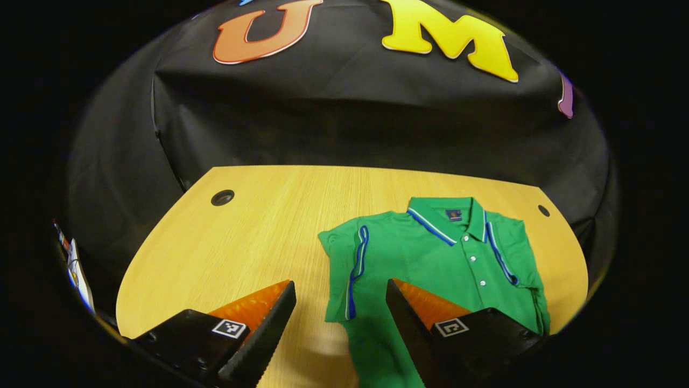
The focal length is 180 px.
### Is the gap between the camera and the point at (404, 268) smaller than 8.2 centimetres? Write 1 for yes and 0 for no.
0

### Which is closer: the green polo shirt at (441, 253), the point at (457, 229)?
the green polo shirt at (441, 253)

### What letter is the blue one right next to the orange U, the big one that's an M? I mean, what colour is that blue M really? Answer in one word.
Yellow

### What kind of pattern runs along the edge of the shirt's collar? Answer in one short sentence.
The collar is edged with blue and white stripes.

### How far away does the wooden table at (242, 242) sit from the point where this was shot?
21 centimetres

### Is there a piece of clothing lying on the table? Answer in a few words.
Yes, there is.

